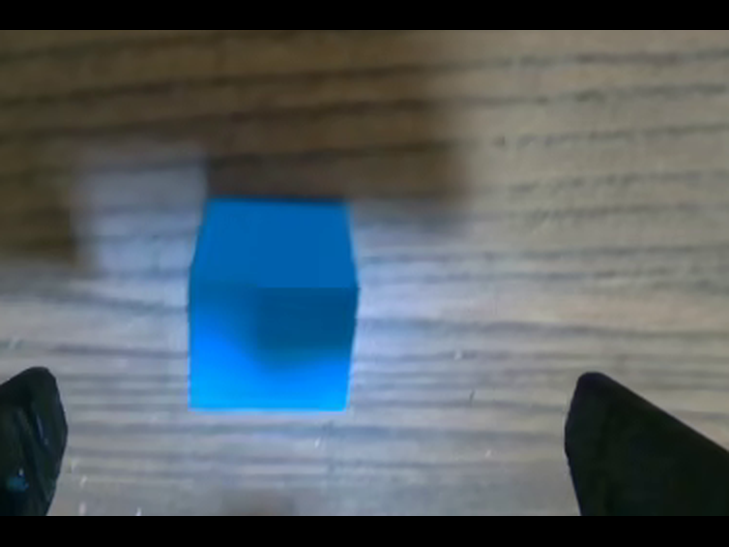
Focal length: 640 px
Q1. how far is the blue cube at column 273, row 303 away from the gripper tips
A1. 17 mm

